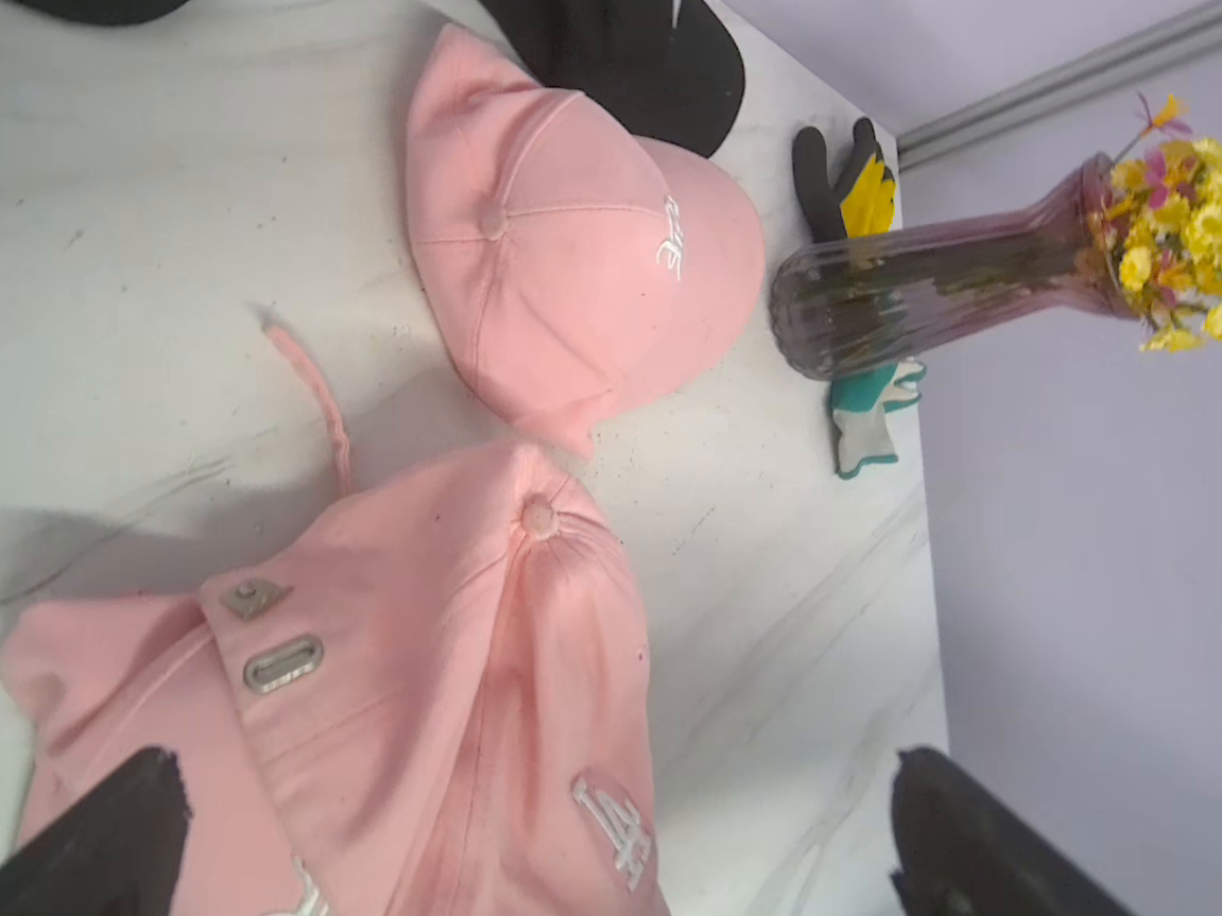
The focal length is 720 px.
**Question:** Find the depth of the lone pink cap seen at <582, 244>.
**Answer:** 34.2 centimetres

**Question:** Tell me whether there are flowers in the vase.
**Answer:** Yes, there are flowers in it.

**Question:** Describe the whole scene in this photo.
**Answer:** Several pink caps and some black items lie on a white marble-patterned surface beside a pale lilac wall. A ribbed, purplish glass vase of yellow and pink flowers stands near the wall, with work gloves lying around it. Dark gripper fingers show at the lower corners of the view.

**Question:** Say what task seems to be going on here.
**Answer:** The gripper seems to be handling or sorting the caps on the table.

